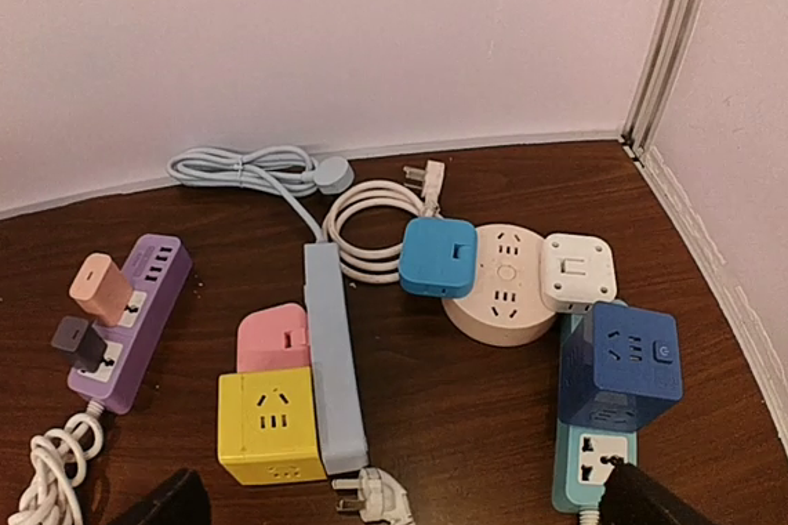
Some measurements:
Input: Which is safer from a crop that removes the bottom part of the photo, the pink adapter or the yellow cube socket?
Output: The pink adapter
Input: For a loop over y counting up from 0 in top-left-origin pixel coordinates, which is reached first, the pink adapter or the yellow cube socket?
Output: The pink adapter
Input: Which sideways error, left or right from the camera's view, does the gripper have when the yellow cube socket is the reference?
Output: Right
